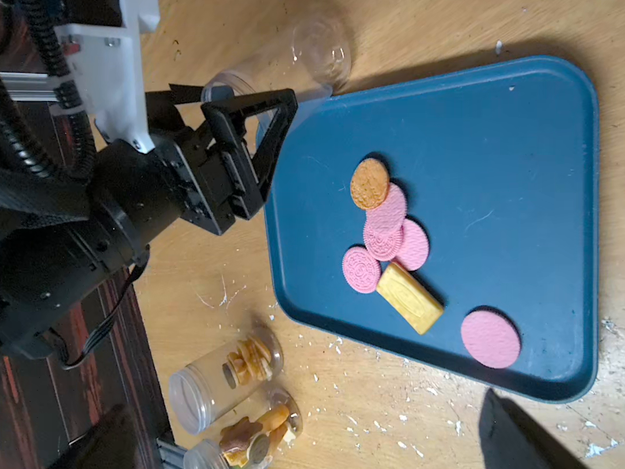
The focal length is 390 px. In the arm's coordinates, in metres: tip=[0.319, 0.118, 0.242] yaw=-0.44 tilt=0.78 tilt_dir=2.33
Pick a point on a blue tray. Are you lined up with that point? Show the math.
Blue tray: at (487, 144)
Where the gripper would land if it went straight down: (539, 228)
Error right in the image ~ -0.038 m
Error up in the image ~ 0.051 m
Image right, in the arm's axes = (cos(yaw), sin(yaw)) = (cos(-0.44), sin(-0.44)) = (0.905, -0.426)
Image up, in the arm's axes = (-sin(yaw), cos(yaw)) = (0.426, 0.905)
Move = error right * image right + error up * image up = -0.038 * (0.905, -0.426) + 0.051 * (0.426, 0.905) = (-0.013, 0.062) m
New position = tip + move = (0.319, 0.118) + (-0.013, 0.062) = (0.306, 0.180) m
Length of the move = sqrt((-0.013)**2 + 0.062**2) = 0.063 m
Lined up (within 0.02 m)? 0.063 >= 0.02, so no
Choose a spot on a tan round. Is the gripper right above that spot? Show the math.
Tan round: at (372, 175)
Where the gripper would land if it went straight down: (539, 228)
Error right in the image ~ -0.128 m
Error up in the image ~ 0.023 m
Image right, in the arm's axes = (cos(yaw), sin(yaw)) = (cos(-0.44), sin(-0.44)) = (0.905, -0.426)
Image up, in the arm's axes = (-sin(yaw), cos(yaw)) = (0.426, 0.905)
Move = error right * image right + error up * image up = -0.128 * (0.905, -0.426) + 0.023 * (0.426, 0.905) = (-0.106, 0.075) m
New position = tip + move = (0.319, 0.118) + (-0.106, 0.075) = (0.213, 0.193) m
Length of the move = sqrt((-0.106)**2 + 0.075**2) = 0.130 m
Lined up (within 0.02 m)? 0.130 >= 0.02, so no
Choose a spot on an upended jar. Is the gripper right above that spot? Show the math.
Upended jar: at (222, 377)
Where the gripper would land if it went straight down: (539, 228)
Error right in the image ~ -0.277 m
Error up in the image ~ -0.201 m
Image right, in the arm's axes = (cos(yaw), sin(yaw)) = (cos(-0.44), sin(-0.44)) = (0.905, -0.426)
Image up, in the arm's axes = (-sin(yaw), cos(yaw)) = (0.426, 0.905)
Move = error right * image right + error up * image up = -0.277 * (0.905, -0.426) + (-0.201) * (0.426, 0.905) = (-0.336, -0.064) m
New position = tip + move = (0.319, 0.118) + (-0.336, -0.064) = (-0.017, 0.054) m
Length of the move = sqrt((-0.336)**2 + (-0.064)**2) = 0.342 m
Lined up (within 0.02 m)? 0.342 >= 0.02, so no
